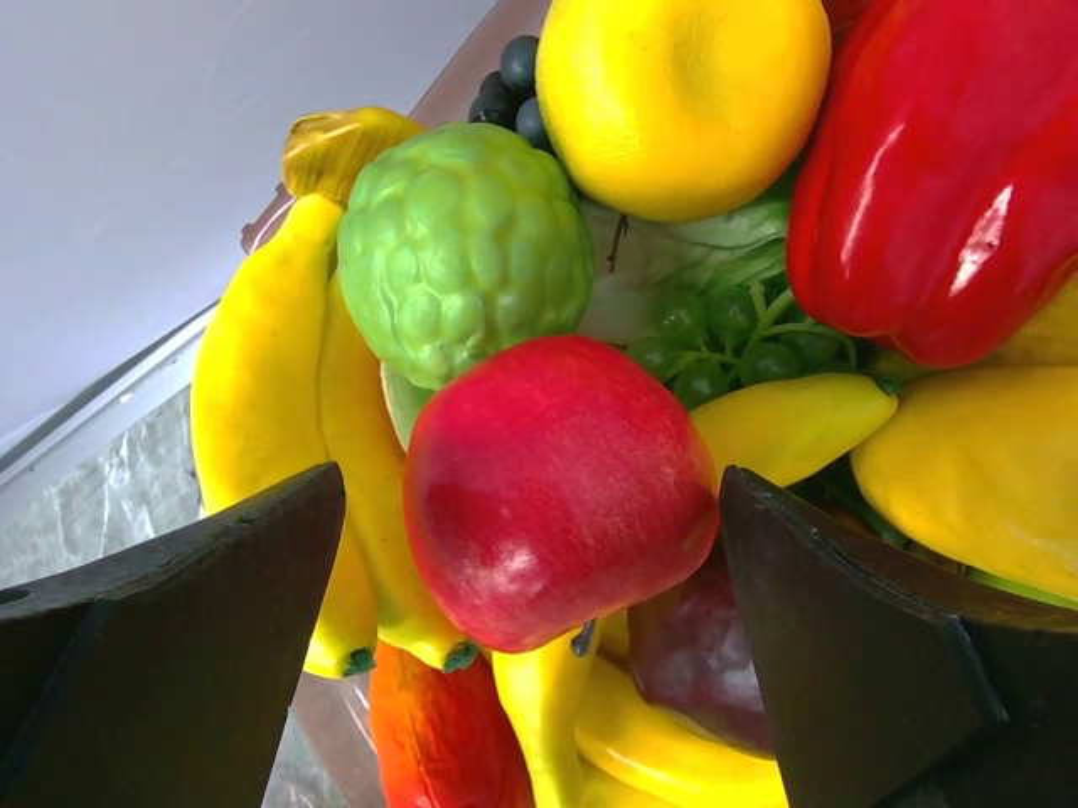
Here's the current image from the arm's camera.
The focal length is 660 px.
**I need the 3D location of the red pepper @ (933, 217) in the camera's coordinate frame (x right, y down, z forward). What is it in cm?**
[8.3, -4.0, 14.2]

**Taking the camera as the origin, where is the red apple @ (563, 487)? Express it as x, y, z in cm along x right, y down, z forward.**
[0.2, 1.8, 13.8]

**Give the yellow lemon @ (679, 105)'s coordinates in the camera frame, in cm, with axes x right, y down, z forward.**
[3.0, -7.0, 15.5]

